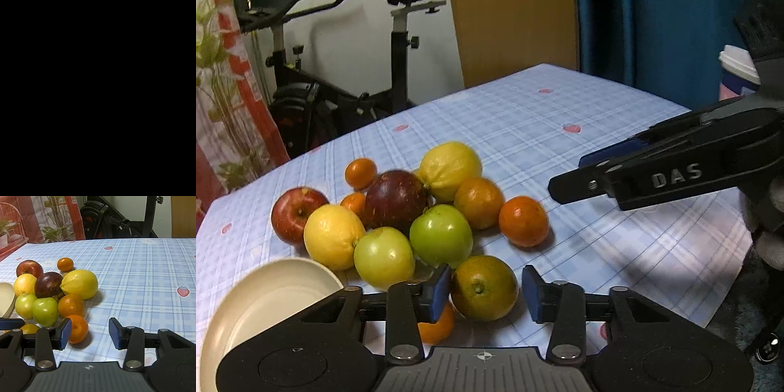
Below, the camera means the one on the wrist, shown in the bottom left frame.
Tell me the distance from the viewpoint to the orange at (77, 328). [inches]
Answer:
It's about 7.8in away.
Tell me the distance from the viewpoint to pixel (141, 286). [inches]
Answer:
It's about 11.3in away.
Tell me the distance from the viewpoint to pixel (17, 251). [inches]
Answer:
It's about 24.3in away.
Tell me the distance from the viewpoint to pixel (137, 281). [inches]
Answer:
It's about 11.8in away.
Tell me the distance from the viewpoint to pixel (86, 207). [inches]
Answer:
It's about 46.9in away.
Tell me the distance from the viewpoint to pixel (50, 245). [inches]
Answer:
It's about 22.7in away.
